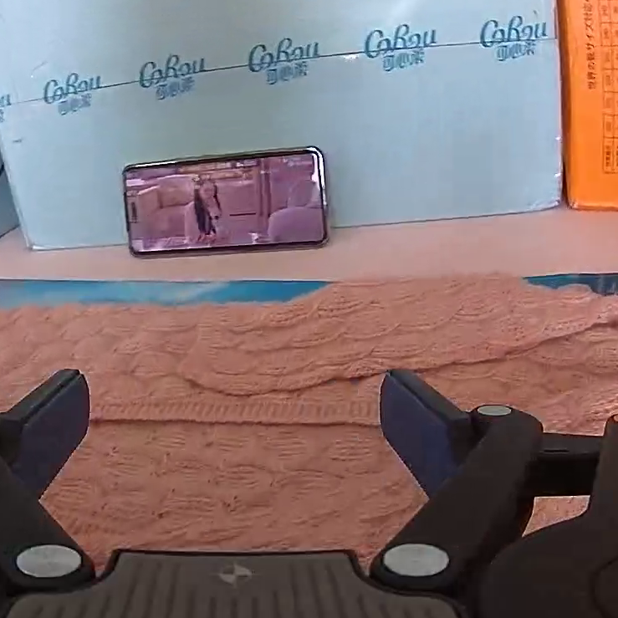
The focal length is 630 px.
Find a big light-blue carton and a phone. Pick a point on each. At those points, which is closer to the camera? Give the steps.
Big light-blue carton: pixel (370, 15), depth ≈ 43.5 cm
Phone: pixel (240, 200), depth ≈ 48.8 cm
Comparison: 43.5 < 48.8
Closer: big light-blue carton
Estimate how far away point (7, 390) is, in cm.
32.8
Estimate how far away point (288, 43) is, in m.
0.454
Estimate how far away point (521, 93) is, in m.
0.434
